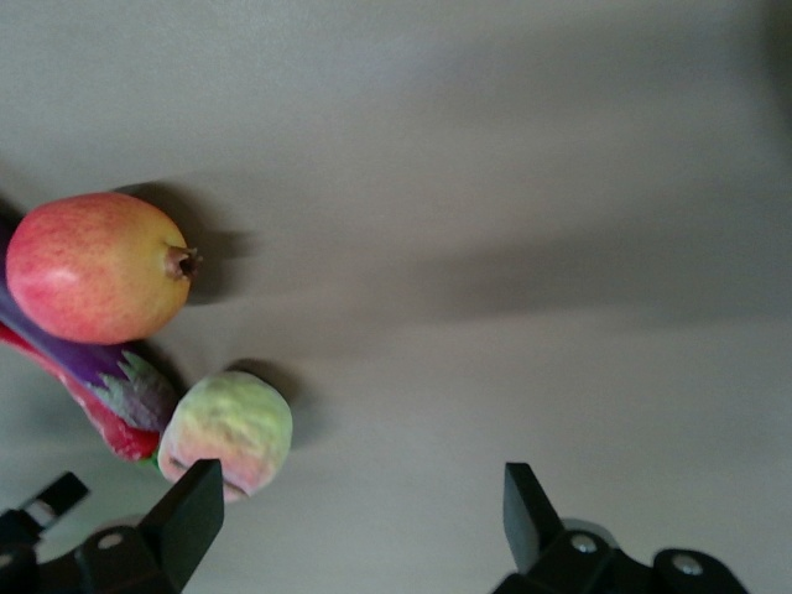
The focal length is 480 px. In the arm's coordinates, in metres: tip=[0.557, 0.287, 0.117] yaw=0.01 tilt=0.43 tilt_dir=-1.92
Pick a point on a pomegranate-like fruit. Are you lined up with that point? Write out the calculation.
Pomegranate-like fruit: at (95, 267)
Spot straight below the gripper: (412, 297)
Offset right in the picture ≈ -0.134 m
Offset up in the picture ≈ 0.041 m
Picture right, in the arm's axes = (cos(yaw), sin(yaw)) = (cos(0.01), sin(0.01)) = (1.000, 0.010)
Picture up, in the arm's axes = (-sin(yaw), cos(yaw)) = (-0.010, 1.000)
Move = offset right · picture right + offset up · picture up = -0.134 · (1.000, 0.010) + 0.041 · (-0.010, 1.000) = (-0.134, 0.040) m
Target = tip + move = (0.557, 0.287) + (-0.134, 0.040) = (0.423, 0.327) m
Length of the move = √((-0.134)² + 0.040²) = 0.140 m
Lined up (within 0.02 m)? 0.140 ≥ 0.02, so no
